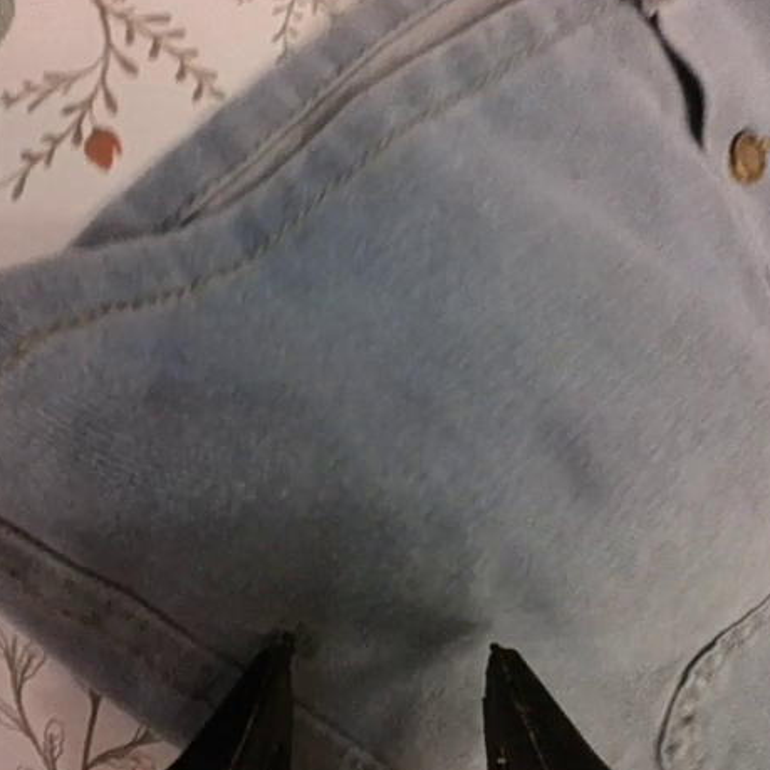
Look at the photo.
**Question:** Is the denim within 3 cm of the gripper's line of approach? (Y/N)
**Answer:** N.

**Question:** Tell me the along-axis distance from the gripper's tips to the denim. No need to be exact.
**Answer:** Approx. 4 cm.

